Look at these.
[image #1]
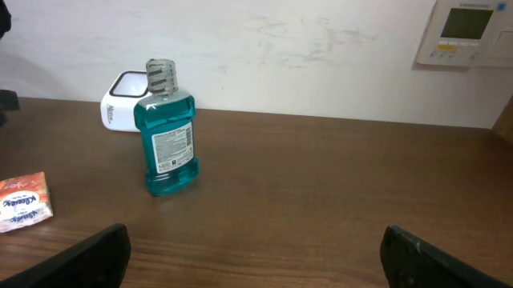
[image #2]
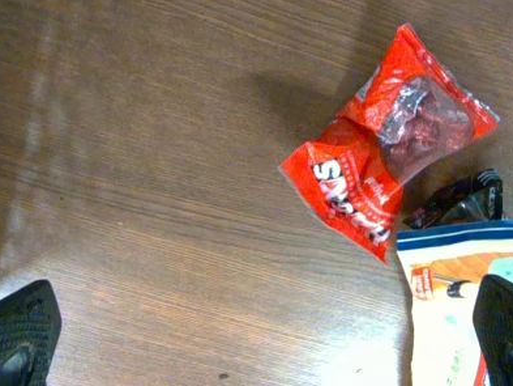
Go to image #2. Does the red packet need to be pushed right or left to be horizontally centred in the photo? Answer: left
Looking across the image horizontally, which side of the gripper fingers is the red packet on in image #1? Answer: left
